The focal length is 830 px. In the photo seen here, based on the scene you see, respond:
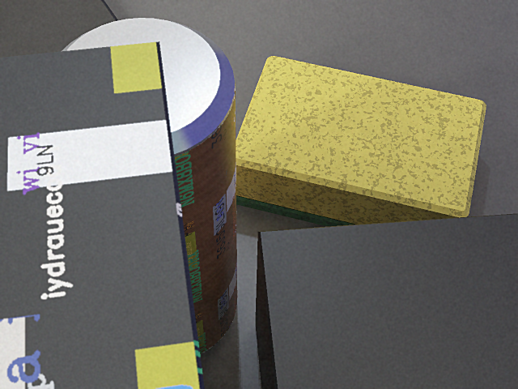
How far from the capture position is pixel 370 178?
1.099ft

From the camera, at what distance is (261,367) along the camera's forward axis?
31.0cm

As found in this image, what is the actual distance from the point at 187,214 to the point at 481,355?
0.098m

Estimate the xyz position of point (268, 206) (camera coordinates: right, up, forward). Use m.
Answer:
(0.004, -0.005, 0.358)

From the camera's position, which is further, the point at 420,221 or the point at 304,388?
the point at 420,221

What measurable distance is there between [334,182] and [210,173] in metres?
0.110

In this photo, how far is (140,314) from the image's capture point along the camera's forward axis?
13.5 cm

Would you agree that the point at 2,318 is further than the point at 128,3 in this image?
No

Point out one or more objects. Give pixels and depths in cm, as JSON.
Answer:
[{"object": "sponge", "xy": [355, 147], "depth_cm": 34.4}]

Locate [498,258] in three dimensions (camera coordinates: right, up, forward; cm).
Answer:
(7.8, -2.1, 27.0)

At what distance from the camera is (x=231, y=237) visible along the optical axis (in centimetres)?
27.8

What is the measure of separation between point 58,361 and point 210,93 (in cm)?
10.9

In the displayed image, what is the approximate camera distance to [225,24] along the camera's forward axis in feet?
1.409

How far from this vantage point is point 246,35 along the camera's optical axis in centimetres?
42.5

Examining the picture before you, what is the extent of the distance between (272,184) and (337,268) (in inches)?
3.34

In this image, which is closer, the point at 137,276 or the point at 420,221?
the point at 137,276

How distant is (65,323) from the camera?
0.438 feet

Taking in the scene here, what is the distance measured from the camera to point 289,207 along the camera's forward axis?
35.4cm
